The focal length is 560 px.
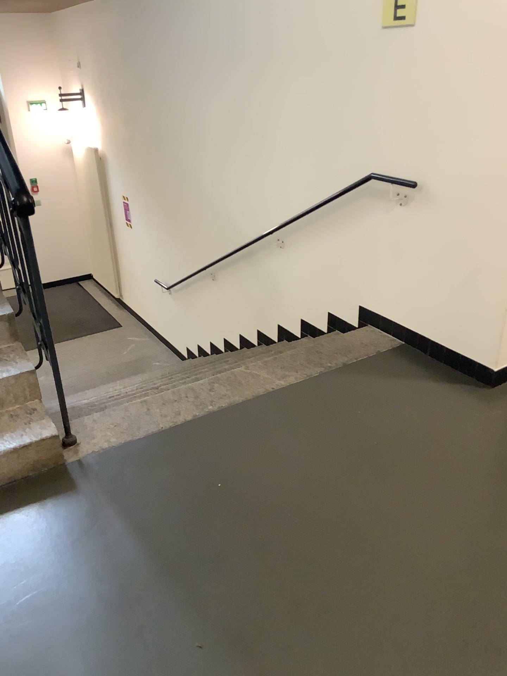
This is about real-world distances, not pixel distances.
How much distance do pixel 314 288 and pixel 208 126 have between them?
1682 mm

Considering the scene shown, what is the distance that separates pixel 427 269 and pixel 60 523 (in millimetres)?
2082

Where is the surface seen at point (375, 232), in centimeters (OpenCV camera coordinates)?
(69, -55, 316)

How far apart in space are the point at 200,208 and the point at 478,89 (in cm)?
289

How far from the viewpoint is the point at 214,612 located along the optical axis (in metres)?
1.65

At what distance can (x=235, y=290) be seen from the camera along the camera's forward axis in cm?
475

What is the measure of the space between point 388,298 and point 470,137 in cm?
102

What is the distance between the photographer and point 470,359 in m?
2.82

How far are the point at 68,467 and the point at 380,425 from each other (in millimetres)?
1333

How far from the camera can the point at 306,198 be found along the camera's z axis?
3600 millimetres

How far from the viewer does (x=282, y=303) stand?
13.7 feet

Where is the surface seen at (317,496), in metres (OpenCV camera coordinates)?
(0.24, 0.62, 2.08)

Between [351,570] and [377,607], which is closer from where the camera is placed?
[377,607]

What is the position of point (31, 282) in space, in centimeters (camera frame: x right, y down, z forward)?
(-102, -22, 259)

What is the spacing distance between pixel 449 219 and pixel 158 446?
1719 millimetres

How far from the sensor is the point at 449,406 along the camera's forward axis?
8.50ft

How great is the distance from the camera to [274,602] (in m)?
1.68

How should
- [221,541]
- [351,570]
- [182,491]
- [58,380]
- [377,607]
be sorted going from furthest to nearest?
1. [58,380]
2. [182,491]
3. [221,541]
4. [351,570]
5. [377,607]

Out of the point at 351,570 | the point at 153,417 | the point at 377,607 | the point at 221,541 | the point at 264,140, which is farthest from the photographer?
the point at 264,140

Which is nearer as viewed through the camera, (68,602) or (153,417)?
(68,602)

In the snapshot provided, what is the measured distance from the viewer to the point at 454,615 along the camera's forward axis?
5.34 ft

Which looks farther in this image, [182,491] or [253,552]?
[182,491]

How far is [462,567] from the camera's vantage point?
178 centimetres
